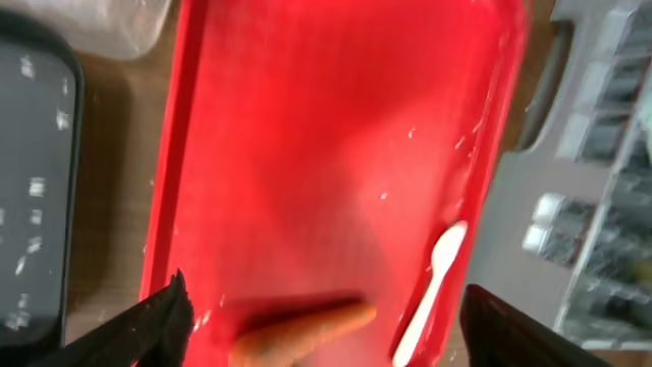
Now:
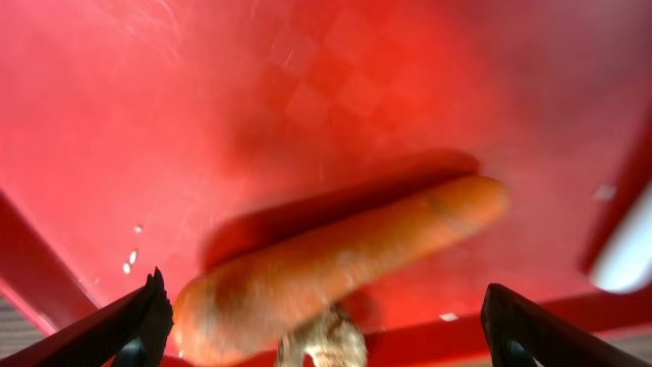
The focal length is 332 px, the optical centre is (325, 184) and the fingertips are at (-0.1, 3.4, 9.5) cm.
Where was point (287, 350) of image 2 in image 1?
out of view
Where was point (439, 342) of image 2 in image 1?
out of view
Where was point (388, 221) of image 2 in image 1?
[327, 319]
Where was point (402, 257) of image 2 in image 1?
[331, 337]
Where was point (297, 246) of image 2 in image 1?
[290, 328]
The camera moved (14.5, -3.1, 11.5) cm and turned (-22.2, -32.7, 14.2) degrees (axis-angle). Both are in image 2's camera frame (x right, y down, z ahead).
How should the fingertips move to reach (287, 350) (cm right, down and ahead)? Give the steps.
In image 1: out of view, so can't triangulate
Estimated depth: about 12.7 cm
Right of the camera = (x - centre x) * depth / focal length = (287 - 325) * 12.7 / 332 = -1.5 cm
Down from the camera = (y - centre y) * depth / focal length = (350 - 184) * 12.7 / 332 = 6.3 cm
From the fingertips = (right, down, depth) - fingertips = (-1.5, 6.3, 12.7) - (-0.1, 3.4, 9.5) = (-1.4, 2.9, 3.2) cm
Between the fingers? no
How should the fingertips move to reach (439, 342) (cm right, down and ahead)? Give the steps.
In image 1: out of view, so can't triangulate
Estimated depth: about 16.0 cm
Right of the camera = (x - centre x) * depth / focal length = (439 - 325) * 16.0 / 332 = 5.5 cm
Down from the camera = (y - centre y) * depth / focal length = (342 - 184) * 16.0 / 332 = 7.6 cm
From the fingertips = (right, down, depth) - fingertips = (5.5, 7.6, 16.0) - (-0.1, 3.4, 9.5) = (5.6, 4.2, 6.5) cm
Between the fingers? no
